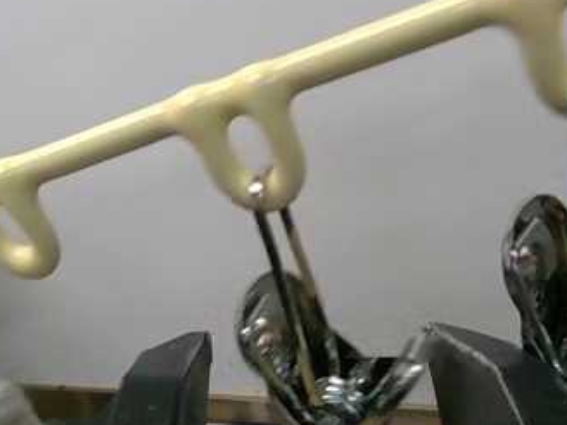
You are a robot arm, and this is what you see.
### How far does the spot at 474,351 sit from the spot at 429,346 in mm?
15 mm

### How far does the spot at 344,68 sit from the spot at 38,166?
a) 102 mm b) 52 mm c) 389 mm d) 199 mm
b) 52 mm

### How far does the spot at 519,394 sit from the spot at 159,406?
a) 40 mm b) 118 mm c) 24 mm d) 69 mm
a) 40 mm

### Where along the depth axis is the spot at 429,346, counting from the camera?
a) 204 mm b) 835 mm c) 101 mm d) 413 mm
c) 101 mm

